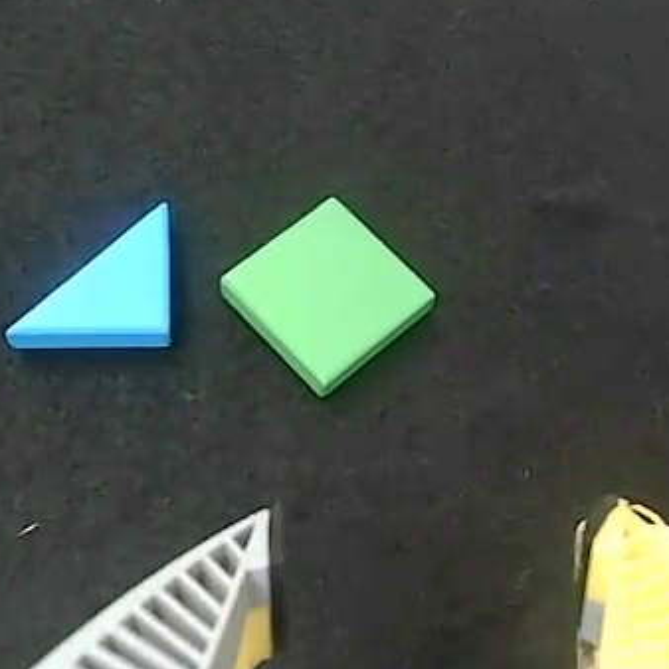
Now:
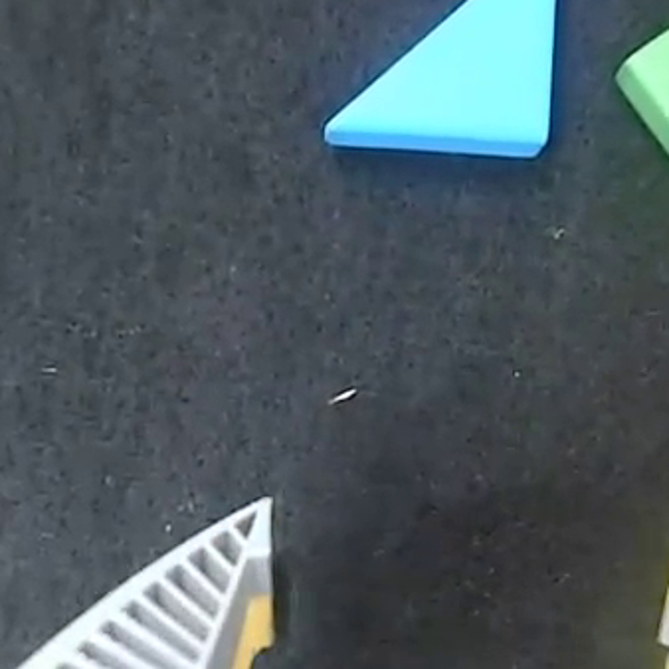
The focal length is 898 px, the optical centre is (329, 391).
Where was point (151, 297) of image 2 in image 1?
out of view
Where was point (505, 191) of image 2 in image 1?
[150, 370]
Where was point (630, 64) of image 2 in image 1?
[225, 279]
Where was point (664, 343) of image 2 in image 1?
[275, 466]
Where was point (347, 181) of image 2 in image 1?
[30, 373]
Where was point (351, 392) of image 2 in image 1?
[34, 526]
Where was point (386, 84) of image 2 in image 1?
[52, 301]
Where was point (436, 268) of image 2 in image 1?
[101, 428]
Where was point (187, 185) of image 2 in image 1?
out of view
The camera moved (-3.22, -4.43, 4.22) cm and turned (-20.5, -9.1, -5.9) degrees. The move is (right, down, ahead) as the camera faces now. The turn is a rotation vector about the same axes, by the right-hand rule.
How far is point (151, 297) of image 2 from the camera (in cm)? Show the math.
Same point in image 1: out of view, so can't triangulate
Depth by eye ≈ 14.7 cm
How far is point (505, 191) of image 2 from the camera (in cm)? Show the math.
Same point in image 1: (150, 370)
Lens distortion: small
Corrected for the turn = (150, 370) rotated by (20.5, 9.1, 5.9) degrees = (309, 22)
Shift in x = 309 - 505 = -196 px
Pixels from centre = 309 - 329 = -20 px
Depth = (focal length * move right - pixels from centre * move ahead) / shift = (898 * (-3.22) - (-20) * 4.22) / (-196) = (-2891.56 - (-84.4)) / (-196) = -2807.16 / (-196) = 14.3 cm
